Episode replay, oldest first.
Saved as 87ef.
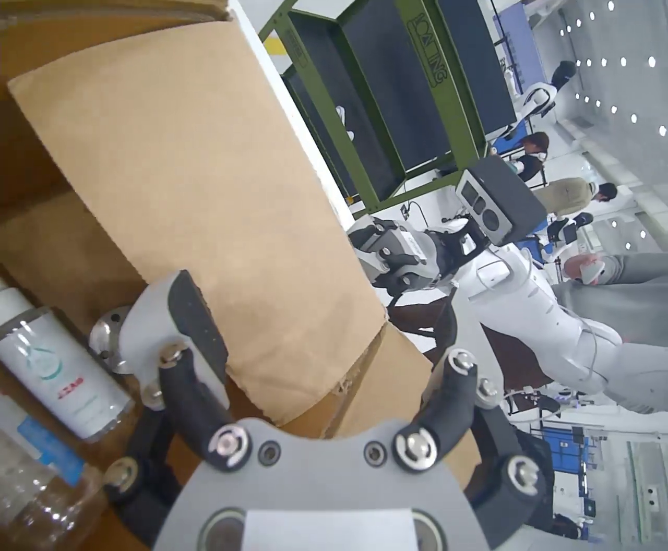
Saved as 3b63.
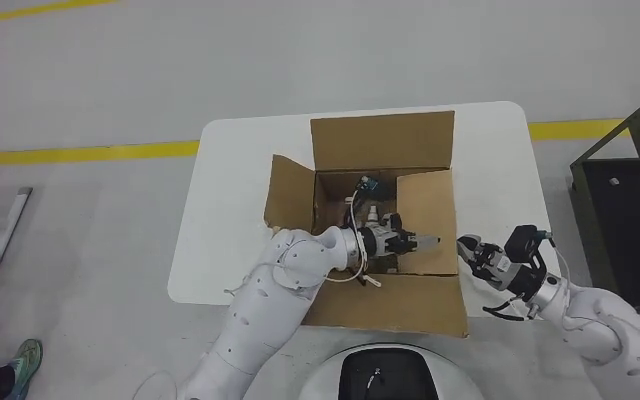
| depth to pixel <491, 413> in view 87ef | 0.08 meters |
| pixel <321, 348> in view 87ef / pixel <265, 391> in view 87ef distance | 0.05 meters |
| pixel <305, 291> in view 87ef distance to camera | 0.17 meters |
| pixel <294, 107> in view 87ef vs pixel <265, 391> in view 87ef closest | Pixel <265, 391> in view 87ef |
